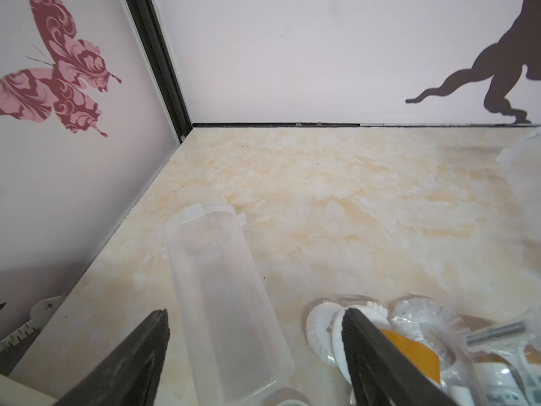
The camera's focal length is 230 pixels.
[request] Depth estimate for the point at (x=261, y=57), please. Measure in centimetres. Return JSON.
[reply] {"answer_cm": 41.2}
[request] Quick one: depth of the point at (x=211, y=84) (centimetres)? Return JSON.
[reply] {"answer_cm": 45.4}
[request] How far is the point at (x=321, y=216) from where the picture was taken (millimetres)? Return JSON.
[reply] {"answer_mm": 295}
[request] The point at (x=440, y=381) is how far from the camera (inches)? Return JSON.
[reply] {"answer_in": 7.0}
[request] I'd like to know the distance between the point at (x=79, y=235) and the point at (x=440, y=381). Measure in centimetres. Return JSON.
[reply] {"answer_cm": 41.9}
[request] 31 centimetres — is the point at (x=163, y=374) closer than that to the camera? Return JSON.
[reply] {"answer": true}
